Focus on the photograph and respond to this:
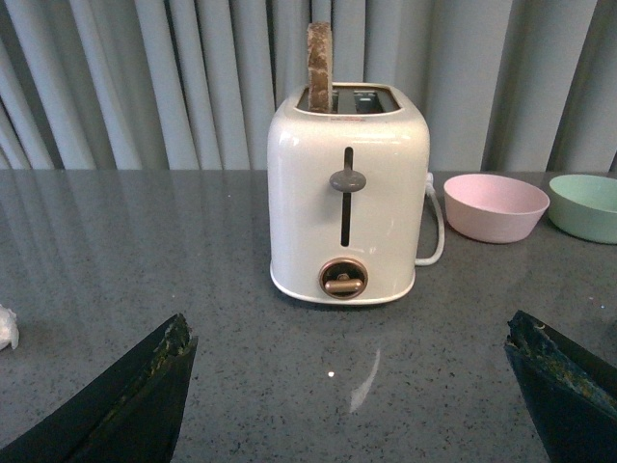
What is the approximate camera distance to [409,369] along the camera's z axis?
278mm

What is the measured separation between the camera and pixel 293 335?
0.310m

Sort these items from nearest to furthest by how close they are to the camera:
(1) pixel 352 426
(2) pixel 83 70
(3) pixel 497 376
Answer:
(1) pixel 352 426, (3) pixel 497 376, (2) pixel 83 70

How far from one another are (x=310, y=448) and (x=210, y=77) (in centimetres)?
53.4

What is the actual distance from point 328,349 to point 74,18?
1.905ft

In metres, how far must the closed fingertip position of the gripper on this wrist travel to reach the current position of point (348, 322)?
0.228

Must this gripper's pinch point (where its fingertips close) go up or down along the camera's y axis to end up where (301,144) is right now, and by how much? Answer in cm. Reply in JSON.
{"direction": "up", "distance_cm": 8.2}

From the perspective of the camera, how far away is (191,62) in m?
0.565

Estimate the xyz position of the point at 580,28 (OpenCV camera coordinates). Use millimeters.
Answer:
(372, -284, 520)

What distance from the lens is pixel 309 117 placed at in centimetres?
26.4

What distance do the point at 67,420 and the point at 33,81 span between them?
71.2cm

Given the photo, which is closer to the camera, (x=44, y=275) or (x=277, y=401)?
(x=277, y=401)

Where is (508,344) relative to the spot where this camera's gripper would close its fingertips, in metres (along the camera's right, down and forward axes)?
(0.044, 0.007, -0.002)

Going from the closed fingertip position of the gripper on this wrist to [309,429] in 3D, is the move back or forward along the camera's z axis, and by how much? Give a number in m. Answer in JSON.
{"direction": "forward", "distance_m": 0.136}

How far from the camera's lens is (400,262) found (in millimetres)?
293

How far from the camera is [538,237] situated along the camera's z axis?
44.9 centimetres

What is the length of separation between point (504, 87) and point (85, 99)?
0.675 m

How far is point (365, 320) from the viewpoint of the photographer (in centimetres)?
32.5

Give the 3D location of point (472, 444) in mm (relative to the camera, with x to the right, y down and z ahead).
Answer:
(99, 124, 229)

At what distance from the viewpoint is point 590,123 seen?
603 millimetres

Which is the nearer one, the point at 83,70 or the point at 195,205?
the point at 195,205

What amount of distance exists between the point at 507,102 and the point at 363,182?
0.506m

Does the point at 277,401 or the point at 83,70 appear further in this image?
the point at 83,70

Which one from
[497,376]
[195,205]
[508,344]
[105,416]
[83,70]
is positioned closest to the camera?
[105,416]

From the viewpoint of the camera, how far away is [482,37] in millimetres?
536

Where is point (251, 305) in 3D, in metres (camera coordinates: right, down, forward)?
(-0.051, 0.060, 0.341)

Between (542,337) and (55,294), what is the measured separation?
1.303 ft
